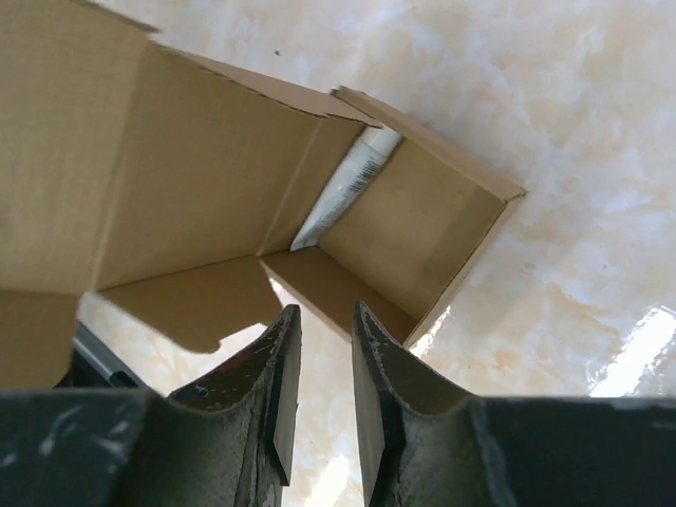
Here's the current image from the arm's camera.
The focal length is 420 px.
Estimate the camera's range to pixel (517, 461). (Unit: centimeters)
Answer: 3.1 centimeters
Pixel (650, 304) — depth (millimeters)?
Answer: 221 millimeters
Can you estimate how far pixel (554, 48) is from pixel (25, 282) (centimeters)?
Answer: 28.1 centimeters
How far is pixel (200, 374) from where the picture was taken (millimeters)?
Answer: 357 millimeters
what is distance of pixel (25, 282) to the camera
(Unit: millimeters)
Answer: 150 millimeters
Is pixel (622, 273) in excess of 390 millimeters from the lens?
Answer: No
